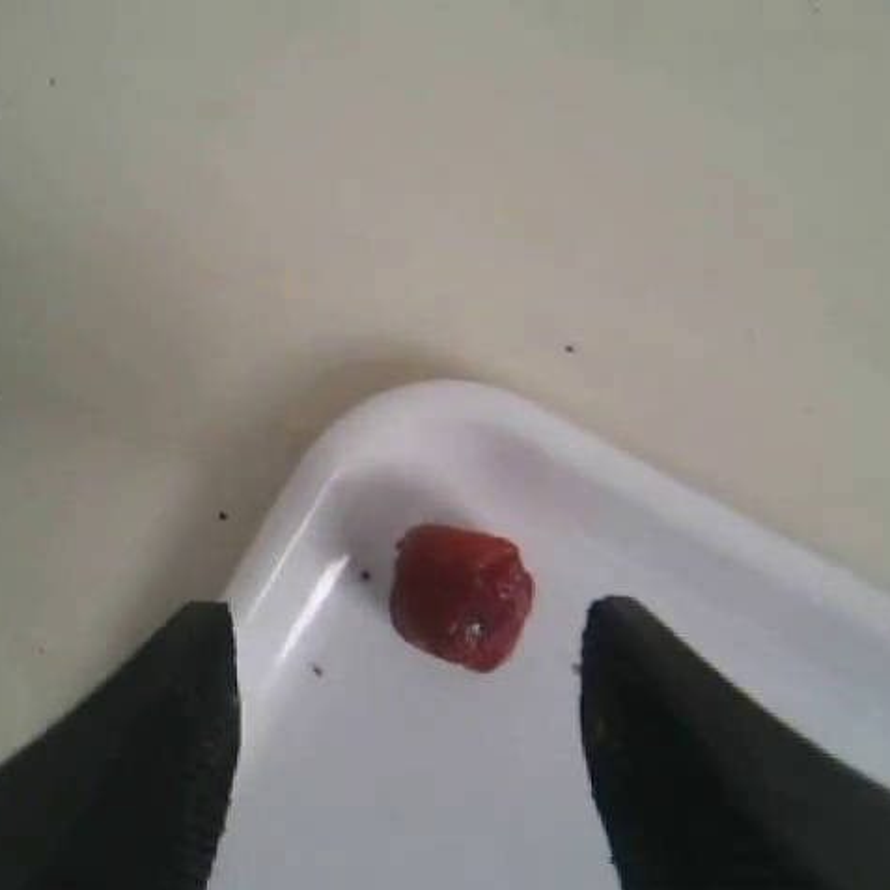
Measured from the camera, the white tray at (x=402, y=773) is 0.166 m away.
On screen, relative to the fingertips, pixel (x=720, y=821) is lower.
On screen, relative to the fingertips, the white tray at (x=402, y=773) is lower.
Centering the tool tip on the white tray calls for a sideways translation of 0.001 m to the left.
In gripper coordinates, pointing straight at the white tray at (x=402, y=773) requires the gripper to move down.
